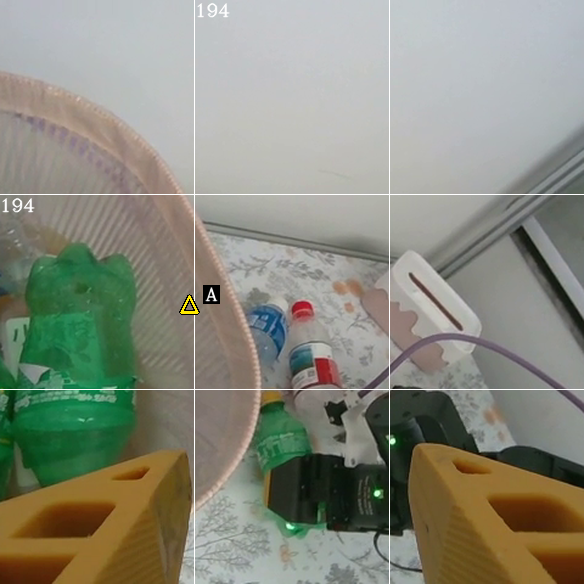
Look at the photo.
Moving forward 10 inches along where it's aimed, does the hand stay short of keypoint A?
Nope.

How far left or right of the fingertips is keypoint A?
2.4 inches left.

